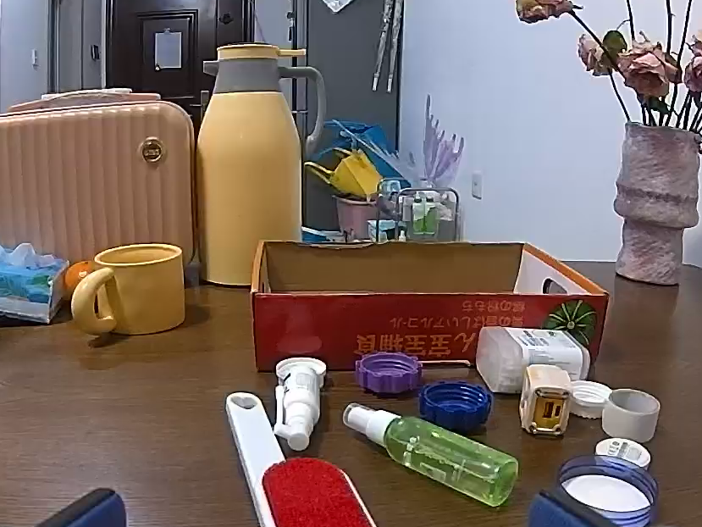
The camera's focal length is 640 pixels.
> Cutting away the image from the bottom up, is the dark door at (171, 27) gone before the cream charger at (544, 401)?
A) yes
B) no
B
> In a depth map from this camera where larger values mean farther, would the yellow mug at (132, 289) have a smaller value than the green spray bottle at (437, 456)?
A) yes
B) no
B
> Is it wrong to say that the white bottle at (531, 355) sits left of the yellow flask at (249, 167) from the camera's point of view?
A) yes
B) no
A
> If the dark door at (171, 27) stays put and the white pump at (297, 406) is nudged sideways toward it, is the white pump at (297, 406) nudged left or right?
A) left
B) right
A
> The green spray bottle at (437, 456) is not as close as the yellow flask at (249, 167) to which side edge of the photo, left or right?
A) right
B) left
B
